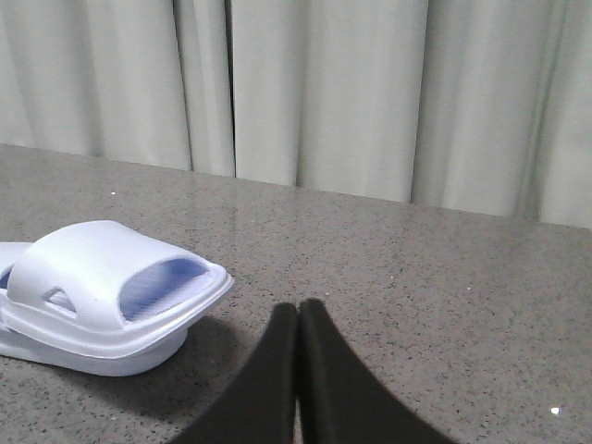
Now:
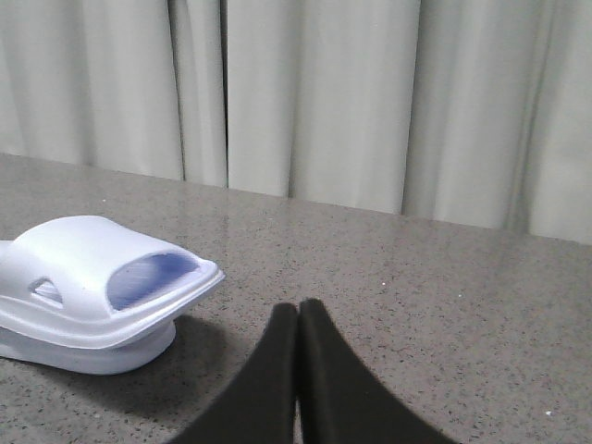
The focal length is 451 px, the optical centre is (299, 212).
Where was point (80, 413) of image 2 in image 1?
[98, 415]
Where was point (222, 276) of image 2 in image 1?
[231, 283]
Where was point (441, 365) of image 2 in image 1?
[449, 362]
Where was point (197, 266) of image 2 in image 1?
[207, 270]
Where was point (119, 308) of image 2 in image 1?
[131, 318]
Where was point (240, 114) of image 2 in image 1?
[247, 103]
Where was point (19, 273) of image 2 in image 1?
[33, 282]
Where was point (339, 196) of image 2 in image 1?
[347, 185]
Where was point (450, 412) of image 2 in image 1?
[458, 410]
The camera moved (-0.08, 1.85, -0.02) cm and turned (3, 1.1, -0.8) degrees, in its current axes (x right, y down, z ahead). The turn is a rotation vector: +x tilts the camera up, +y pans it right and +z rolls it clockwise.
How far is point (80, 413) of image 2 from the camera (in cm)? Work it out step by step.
Match in image 1: (98, 415)
Lens distortion: small
With the camera's turn undone = (98, 415) rotated by (-3, -1.1, 0.8) degrees = (79, 443)
Disparity in y = 443 - 413 = 30 px
Pixels from centre = 443 - 212 = 231 px
Depth = (focal length · move down - pixels from centre · move ahead) / disparity = (451 · 1.85 - 231 · (-0.02)) / 30 = (834.35 - (-4.62)) / 30 = 838.97 / 30 = 28.0 cm
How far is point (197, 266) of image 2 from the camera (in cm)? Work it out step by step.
Match in image 1: (207, 270)
Lens distortion: small
With the camera's turn undone = (207, 270) rotated by (-3, -1.1, 0.8) degrees = (196, 293)
Disparity in y = 293 - 266 = 27 px
Pixels from centre = 293 - 212 = 81 px
Depth = (focal length · move down - pixels from centre · move ahead) / disparity = (451 · 1.85 - 81 · (-0.02)) / 27 = (834.35 - (-1.62)) / 27 = 835.97 / 27 = 31.0 cm
